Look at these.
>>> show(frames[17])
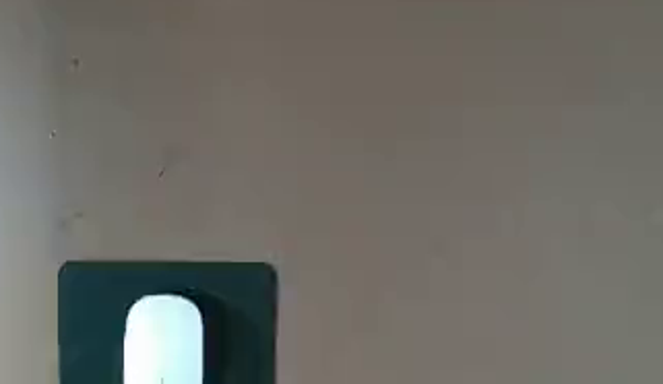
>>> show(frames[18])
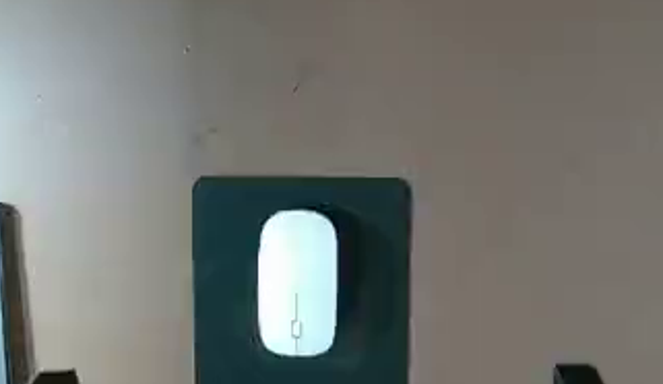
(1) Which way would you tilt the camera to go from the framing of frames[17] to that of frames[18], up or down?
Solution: down
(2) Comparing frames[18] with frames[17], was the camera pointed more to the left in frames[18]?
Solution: yes
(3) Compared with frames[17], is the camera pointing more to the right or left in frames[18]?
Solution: left
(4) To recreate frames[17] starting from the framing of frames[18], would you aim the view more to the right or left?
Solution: right
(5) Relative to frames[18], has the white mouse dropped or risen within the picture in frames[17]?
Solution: dropped
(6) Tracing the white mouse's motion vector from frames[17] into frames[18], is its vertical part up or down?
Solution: up
